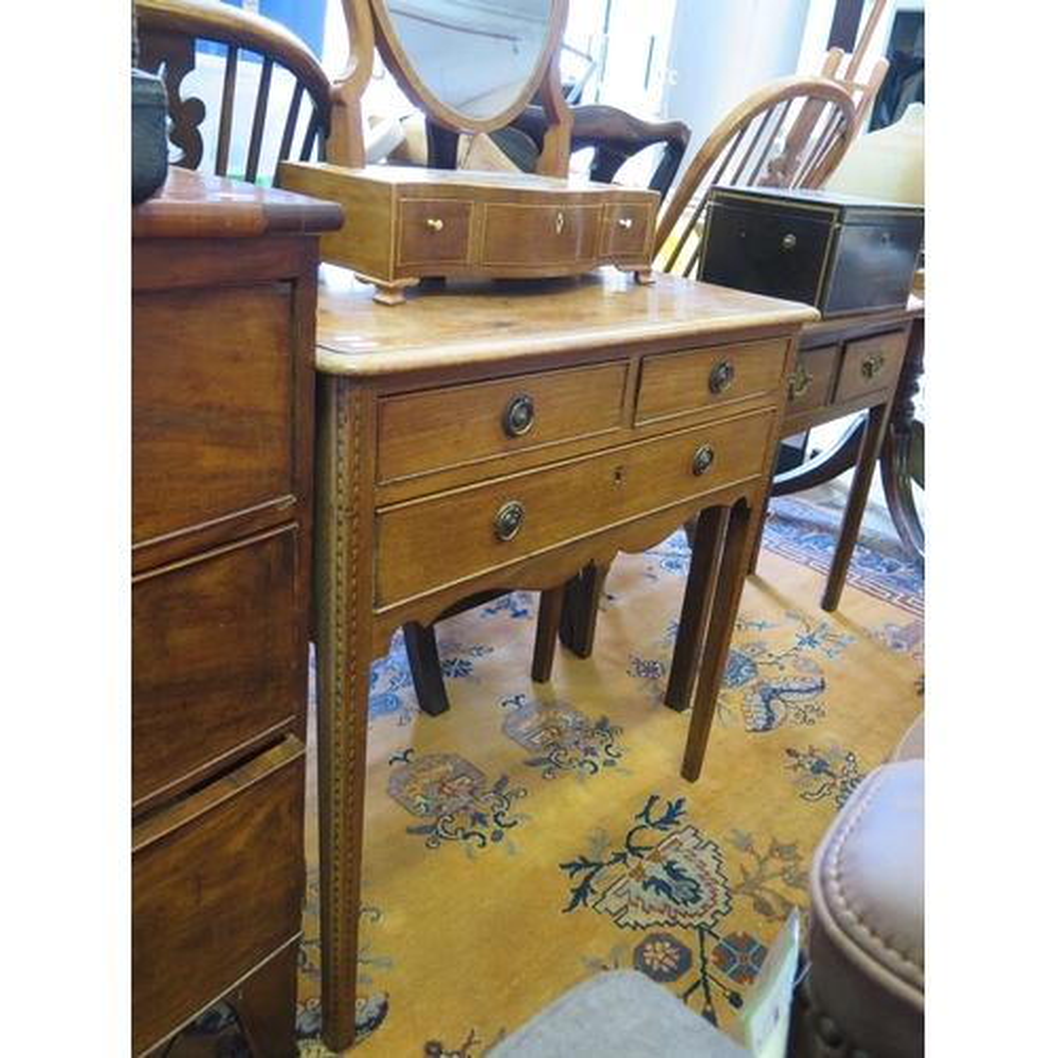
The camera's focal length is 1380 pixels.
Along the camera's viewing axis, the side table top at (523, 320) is 173 cm out.
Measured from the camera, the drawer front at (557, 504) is 179 cm away.
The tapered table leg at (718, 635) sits 227 cm from the camera.
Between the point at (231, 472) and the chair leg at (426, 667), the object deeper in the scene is the chair leg at (426, 667).
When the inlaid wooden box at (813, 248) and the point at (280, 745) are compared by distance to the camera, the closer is the point at (280, 745).
